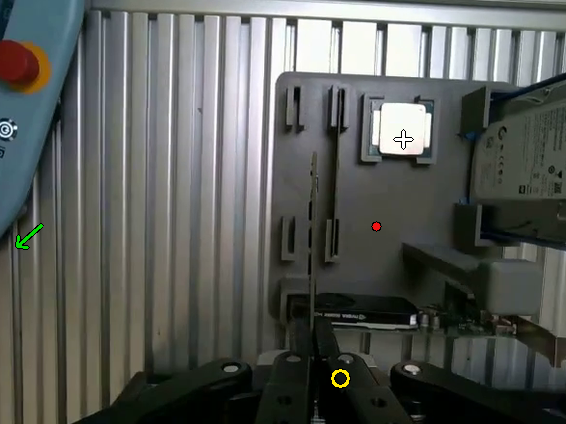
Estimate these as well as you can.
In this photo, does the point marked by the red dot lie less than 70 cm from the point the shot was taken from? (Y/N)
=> Y
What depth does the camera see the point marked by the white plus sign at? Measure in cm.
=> 31.8 cm from the camera.
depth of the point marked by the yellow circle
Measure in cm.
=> It's roughly 9.7 cm from the lens.
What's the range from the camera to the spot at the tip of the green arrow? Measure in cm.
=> Close to 33.3 cm.
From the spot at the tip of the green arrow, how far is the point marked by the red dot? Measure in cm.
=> Around 32.0 cm, point to point.
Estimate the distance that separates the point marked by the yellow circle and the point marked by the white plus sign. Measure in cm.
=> Just about 25.9 cm.
